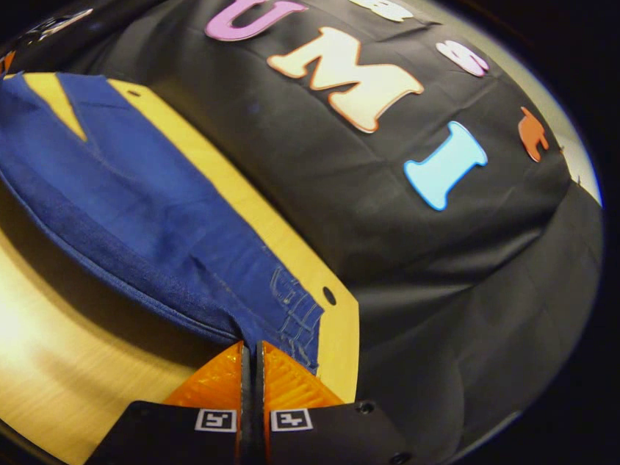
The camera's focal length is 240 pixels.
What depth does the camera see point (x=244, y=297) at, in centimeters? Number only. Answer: 28.7
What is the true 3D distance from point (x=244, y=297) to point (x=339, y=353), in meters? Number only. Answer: 0.260
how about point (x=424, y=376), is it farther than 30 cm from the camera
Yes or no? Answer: yes
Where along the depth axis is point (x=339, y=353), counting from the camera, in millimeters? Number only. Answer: 407
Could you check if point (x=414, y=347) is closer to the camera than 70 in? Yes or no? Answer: yes
